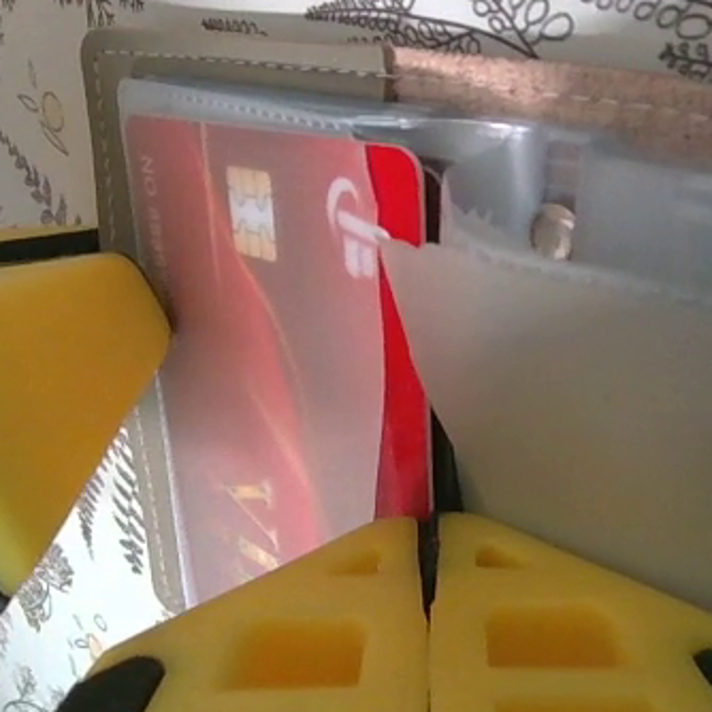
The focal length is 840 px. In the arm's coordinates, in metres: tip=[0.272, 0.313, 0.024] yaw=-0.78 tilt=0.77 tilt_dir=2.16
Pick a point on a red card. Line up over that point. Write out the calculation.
Red card: pixel (288, 384)
Where the gripper would land: (488, 512)
Offset right in the picture: about -0.021 m
Offset up in the picture: about 0.014 m
Picture right, in the arm's axes = (cos(yaw), sin(yaw)) = (cos(-0.78), sin(-0.78)) = (0.711, -0.703)
Picture up, in the arm's axes = (-sin(yaw), cos(yaw)) = (0.703, 0.711)
Move = offset right * picture right + offset up * picture up = -0.021 * (0.711, -0.703) + 0.014 * (0.703, 0.711) = (-0.005, 0.025) m
New position = tip + move = (0.272, 0.313) + (-0.005, 0.025) = (0.267, 0.338) m
Distance to move = sqrt((-0.005)^2 + 0.025^2) = 0.025 m
Lined up before the move (within 0.02 m)? 0.025 >= 0.02, so no
